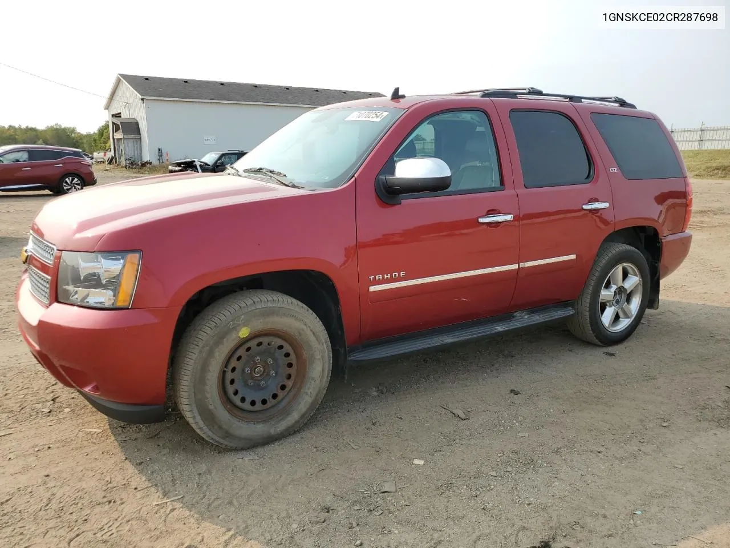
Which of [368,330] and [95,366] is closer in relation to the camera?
[95,366]

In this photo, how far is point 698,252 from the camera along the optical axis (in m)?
8.59

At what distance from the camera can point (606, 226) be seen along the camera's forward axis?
14.3ft

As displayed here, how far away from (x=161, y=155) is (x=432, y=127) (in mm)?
31853

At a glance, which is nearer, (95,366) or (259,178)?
(95,366)

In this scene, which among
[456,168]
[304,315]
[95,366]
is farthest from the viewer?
[456,168]

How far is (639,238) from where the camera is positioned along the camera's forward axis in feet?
15.9

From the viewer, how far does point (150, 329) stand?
2.65 metres

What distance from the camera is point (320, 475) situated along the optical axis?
9.39ft

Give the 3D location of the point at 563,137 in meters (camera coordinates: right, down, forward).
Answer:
(1.53, -1.05, 4.24)

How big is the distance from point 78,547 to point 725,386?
4.18 meters

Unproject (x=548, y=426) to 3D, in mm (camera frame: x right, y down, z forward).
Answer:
(1128, 939, 3393)

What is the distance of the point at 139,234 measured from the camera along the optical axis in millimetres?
2637

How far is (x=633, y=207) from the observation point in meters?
4.52

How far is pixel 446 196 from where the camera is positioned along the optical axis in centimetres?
351

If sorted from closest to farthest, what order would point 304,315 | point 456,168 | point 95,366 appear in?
point 95,366
point 304,315
point 456,168

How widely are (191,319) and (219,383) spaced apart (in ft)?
1.29

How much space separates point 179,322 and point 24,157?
1738cm

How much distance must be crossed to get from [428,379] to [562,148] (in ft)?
6.62

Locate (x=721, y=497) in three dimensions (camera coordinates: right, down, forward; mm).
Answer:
(1767, 1106, 2730)

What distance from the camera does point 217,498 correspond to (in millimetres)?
2682

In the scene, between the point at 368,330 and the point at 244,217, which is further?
the point at 368,330

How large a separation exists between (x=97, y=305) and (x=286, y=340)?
0.98m
